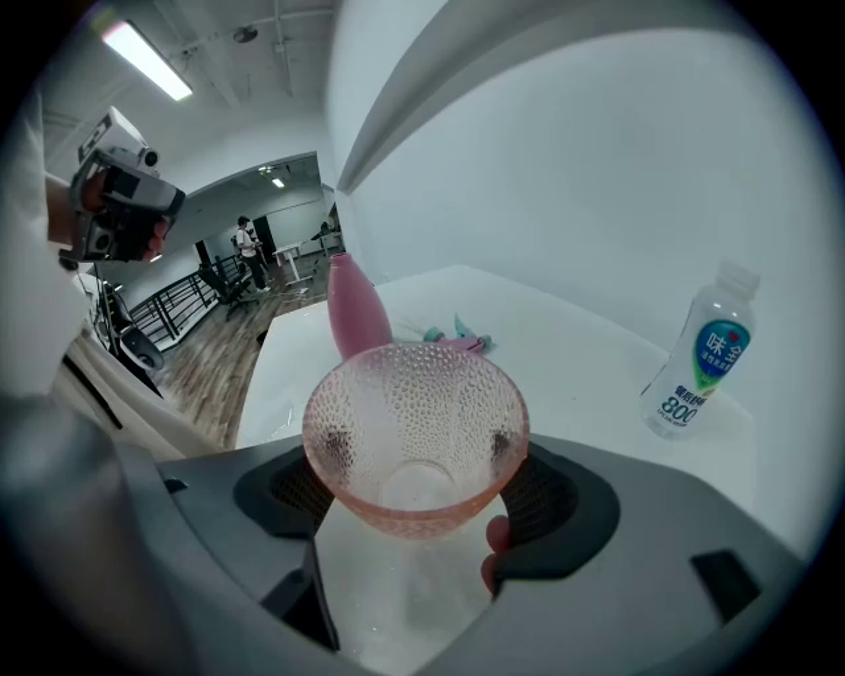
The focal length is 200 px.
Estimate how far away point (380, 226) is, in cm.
157.1
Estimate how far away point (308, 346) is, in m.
0.337
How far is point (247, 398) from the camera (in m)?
0.239
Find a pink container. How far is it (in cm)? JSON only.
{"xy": [357, 310], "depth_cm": 24.4}
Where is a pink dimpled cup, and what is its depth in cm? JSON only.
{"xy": [415, 435], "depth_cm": 10.4}
